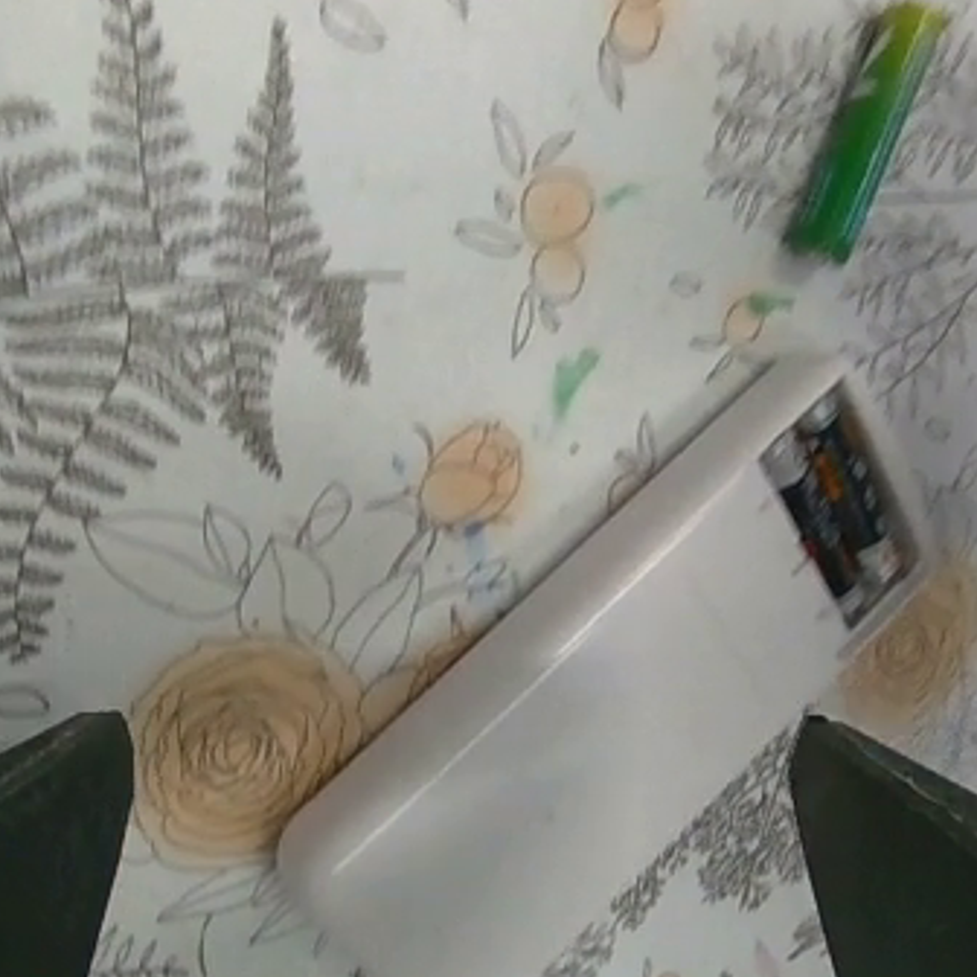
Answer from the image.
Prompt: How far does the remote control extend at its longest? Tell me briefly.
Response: Probably 12.9 centimeters.

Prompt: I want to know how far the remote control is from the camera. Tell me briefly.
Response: Roughly 18.9 centimeters.

